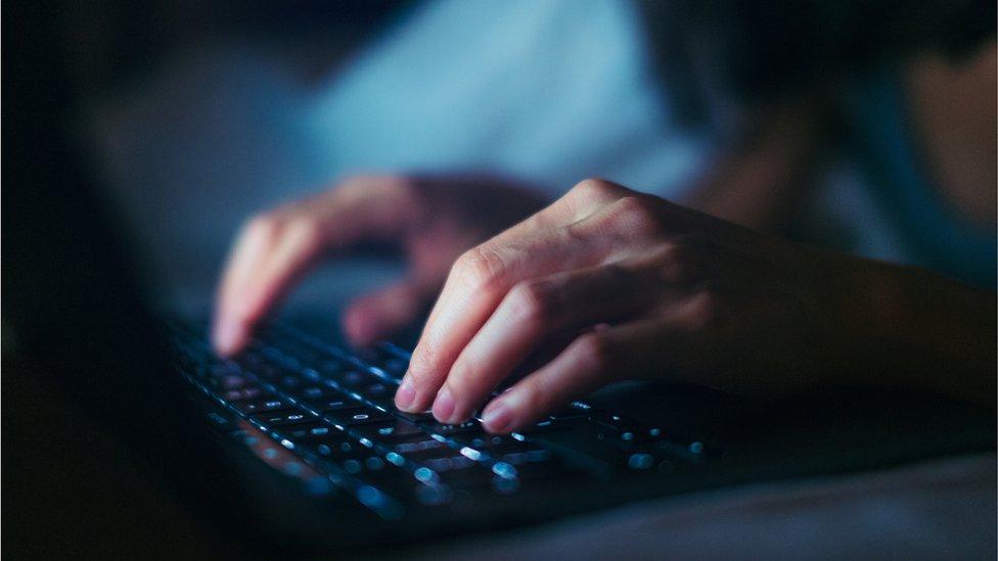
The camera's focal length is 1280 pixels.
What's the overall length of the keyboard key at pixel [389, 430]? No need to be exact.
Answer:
I'd put the keyboard key at pixel [389, 430] at 19 mm.
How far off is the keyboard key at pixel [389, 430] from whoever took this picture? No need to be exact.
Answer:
381 mm from the camera.
